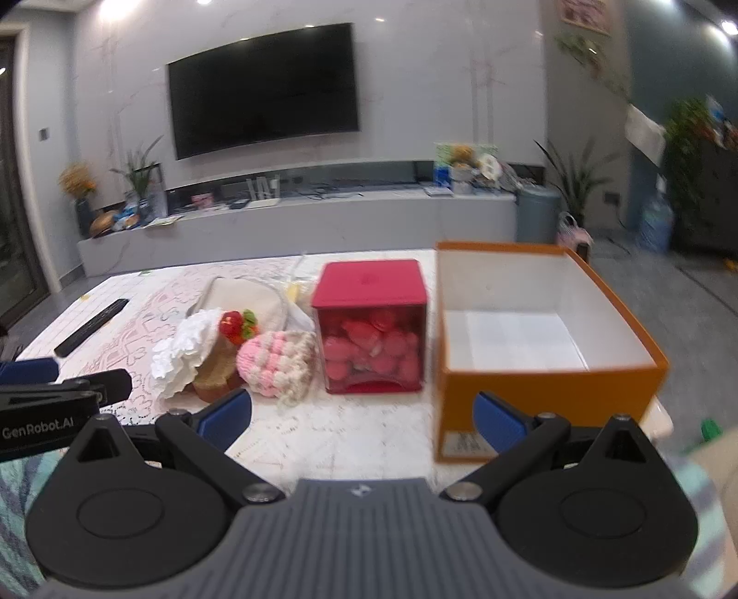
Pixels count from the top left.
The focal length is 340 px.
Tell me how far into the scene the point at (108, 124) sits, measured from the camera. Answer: 1.75 m.
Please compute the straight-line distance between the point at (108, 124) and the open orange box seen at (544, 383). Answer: Close to 2.95 m.
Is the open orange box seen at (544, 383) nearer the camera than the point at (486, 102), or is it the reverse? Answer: The open orange box seen at (544, 383) is closest.
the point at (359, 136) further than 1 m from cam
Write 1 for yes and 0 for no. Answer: 1
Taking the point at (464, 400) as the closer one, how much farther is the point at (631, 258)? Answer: by 1.50 m
